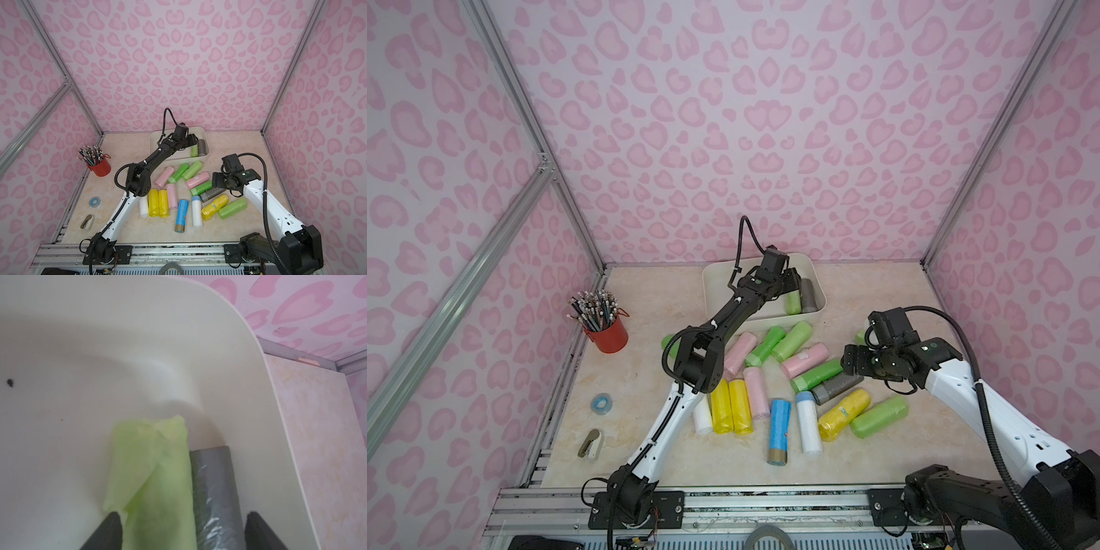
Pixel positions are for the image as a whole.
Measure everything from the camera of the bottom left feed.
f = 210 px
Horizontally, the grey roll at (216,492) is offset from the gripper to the right.
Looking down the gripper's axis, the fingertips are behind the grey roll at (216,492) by 0.035 m.
